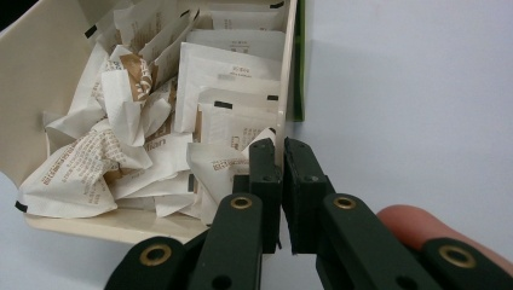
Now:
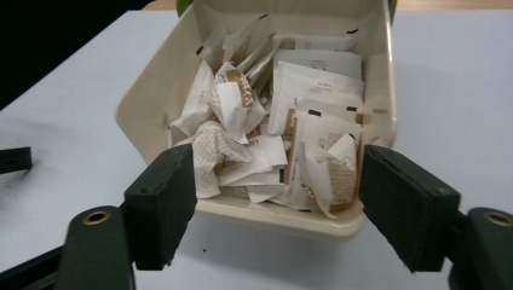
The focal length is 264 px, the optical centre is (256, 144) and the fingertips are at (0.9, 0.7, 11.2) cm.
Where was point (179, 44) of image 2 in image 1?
[52, 22]
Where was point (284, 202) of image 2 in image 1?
[195, 214]
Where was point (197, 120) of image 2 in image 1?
[89, 118]
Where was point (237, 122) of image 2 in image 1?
[128, 120]
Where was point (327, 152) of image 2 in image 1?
[238, 153]
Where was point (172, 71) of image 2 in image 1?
[45, 58]
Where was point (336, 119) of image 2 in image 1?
[255, 110]
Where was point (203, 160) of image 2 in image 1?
[86, 169]
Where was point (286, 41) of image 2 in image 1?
[204, 20]
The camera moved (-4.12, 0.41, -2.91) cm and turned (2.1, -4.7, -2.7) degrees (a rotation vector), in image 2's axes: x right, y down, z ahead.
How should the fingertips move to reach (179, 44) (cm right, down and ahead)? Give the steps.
Same point in image 1: (52, 22)
Lens distortion: small
Without the rotation = (52, 22) rotated by (-2.1, 4.7, 2.7) degrees = (93, 32)
Shift in x = 93 - 179 = -86 px
Pixels from centre = 93 - 256 = -163 px
Depth = (focal length * move right - pixels from centre * move ahead) / shift = (264 * (-4.12) - (-163) * (-2.91)) / (-86) = (-1087.68 - 474.33) / (-86) = -1562.01 / (-86) = 18.2 cm
Right of the camera = (x - centre x) * depth / focal length = (179 - 256) * 18.2 / 264 = -5.3 cm
Down from the camera = (y - centre y) * depth / focal length = (44 - 144) * 18.2 / 264 = -6.9 cm
From the fingertips = (right, down, depth) - fingertips = (-5.3, -6.9, 18.2) - (0.9, 0.7, 11.2) = (-6.2, -7.6, 7.0) cm
Would the fingertips close on that exact spot? no
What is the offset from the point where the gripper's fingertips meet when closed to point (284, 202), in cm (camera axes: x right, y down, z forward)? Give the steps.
Same point in image 1: (195, 214)
Lens distortion: small
Without the rotation = (195, 214) rotated by (-2.1, 4.7, 2.7) degrees = (214, 221)
Shift in x = 214 - 284 = -70 px
Pixels from centre = 214 - 256 = -42 px
Depth = (focal length * move right - pixels from centre * move ahead) / shift = (264 * (-4.12) - (-42) * (-2.91)) / (-70) = (-1087.68 - 122.22) / (-70) = -1209.9 / (-70) = 17.3 cm
Right of the camera = (x - centre x) * depth / focal length = (284 - 256) * 17.3 / 264 = 1.8 cm
Down from the camera = (y - centre y) * depth / focal length = (202 - 144) * 17.3 / 264 = 3.8 cm
From the fingertips = (right, down, depth) - fingertips = (1.8, 3.8, 17.3) - (0.9, 0.7, 11.2) = (0.9, 3.1, 6.1) cm
Would the fingertips close on that exact spot? no
